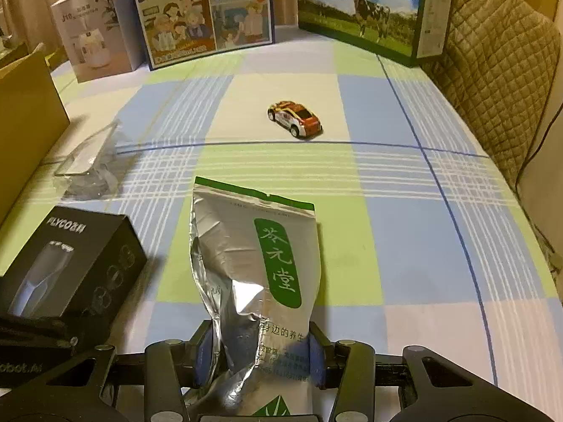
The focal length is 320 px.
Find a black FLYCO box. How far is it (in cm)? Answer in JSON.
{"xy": [82, 260], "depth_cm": 16.6}
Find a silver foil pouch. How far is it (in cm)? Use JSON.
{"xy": [253, 243], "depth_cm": 14.3}
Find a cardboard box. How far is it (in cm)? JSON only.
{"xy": [21, 122], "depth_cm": 27.5}
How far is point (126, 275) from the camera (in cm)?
19.9
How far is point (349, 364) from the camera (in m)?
0.080
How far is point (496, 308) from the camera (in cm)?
17.5
